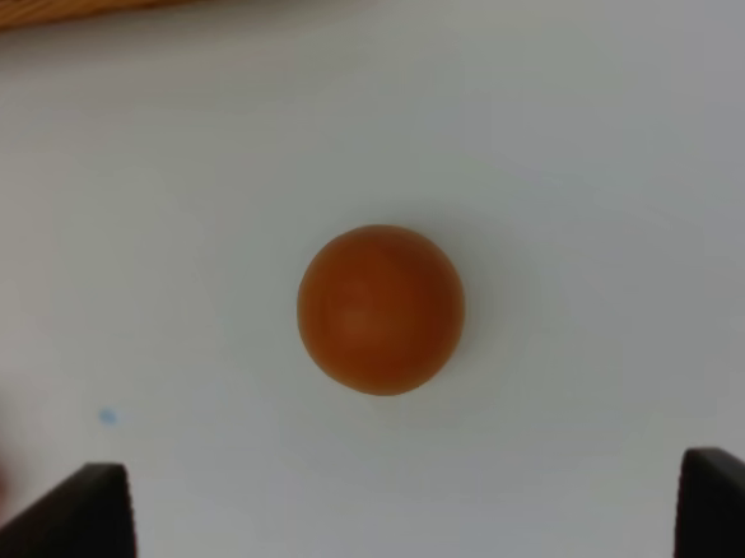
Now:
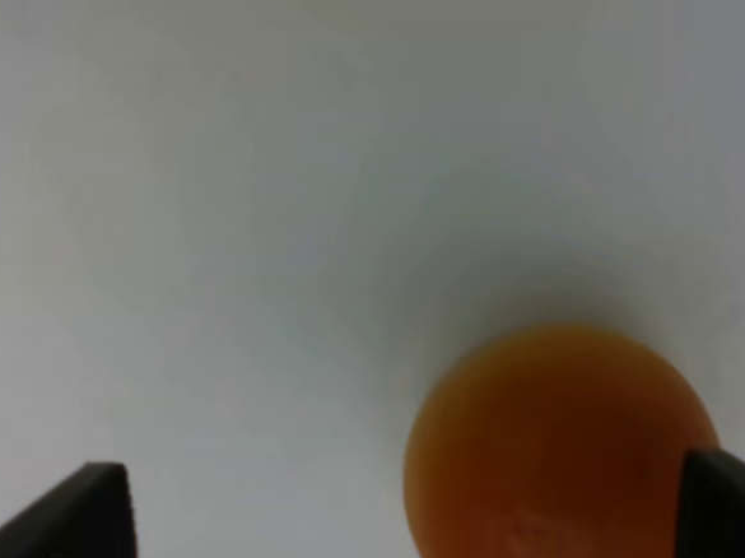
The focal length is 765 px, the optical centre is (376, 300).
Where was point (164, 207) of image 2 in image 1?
[164, 215]
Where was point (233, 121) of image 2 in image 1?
[198, 166]
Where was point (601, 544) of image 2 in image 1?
[382, 299]
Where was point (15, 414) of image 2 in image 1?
[84, 345]
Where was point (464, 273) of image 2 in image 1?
[327, 225]
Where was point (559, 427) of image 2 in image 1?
[359, 253]
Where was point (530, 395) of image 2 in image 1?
[346, 246]
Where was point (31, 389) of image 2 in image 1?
[93, 328]
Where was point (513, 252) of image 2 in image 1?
[351, 210]
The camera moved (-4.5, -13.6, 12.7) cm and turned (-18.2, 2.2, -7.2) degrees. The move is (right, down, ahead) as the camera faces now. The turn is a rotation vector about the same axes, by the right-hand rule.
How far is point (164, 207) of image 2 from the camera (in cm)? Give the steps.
In image 1: (164, 215)
Lens distortion: small
Without the rotation = (164, 215) rotated by (18.2, -2.2, 7.2) degrees = (139, -84)
Parallax in y = -84 - 207 = -291 px
Pixels from centre = -84 - 300 = -384 px
Depth = (focal length * move down - pixels from centre * move ahead) / parallax = (765 * (-13.6) - (-384) * 12.7) / (-291) = (-10404 - (-4876.8)) / (-291) = -5527.2 / (-291) = 19.0 cm
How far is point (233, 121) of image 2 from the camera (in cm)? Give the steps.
In image 1: (198, 166)
Lens distortion: small
Without the rotation = (198, 166) rotated by (18.2, -2.2, 7.2) degrees = (180, -139)
Parallax in y = -139 - 121 = -260 px
Pixels from centre = -139 - 300 = -439 px
Depth = (focal length * move down - pixels from centre * move ahead) / parallax = (765 * (-13.6) - (-439) * 12.7) / (-260) = (-10404 - (-5575.3)) / (-260) = -4828.7 / (-260) = 18.6 cm
